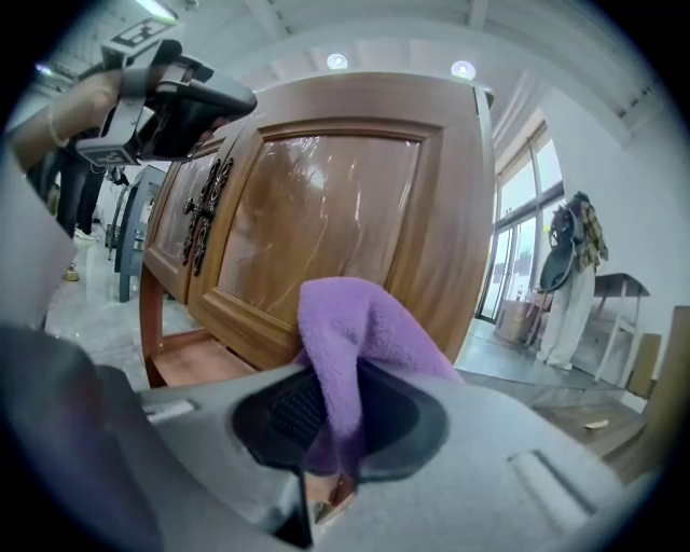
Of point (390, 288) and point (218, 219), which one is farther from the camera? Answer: point (218, 219)
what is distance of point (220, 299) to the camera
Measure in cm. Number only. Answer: 14.6
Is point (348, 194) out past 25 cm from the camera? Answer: nope
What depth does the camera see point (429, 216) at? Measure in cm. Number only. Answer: 10.3
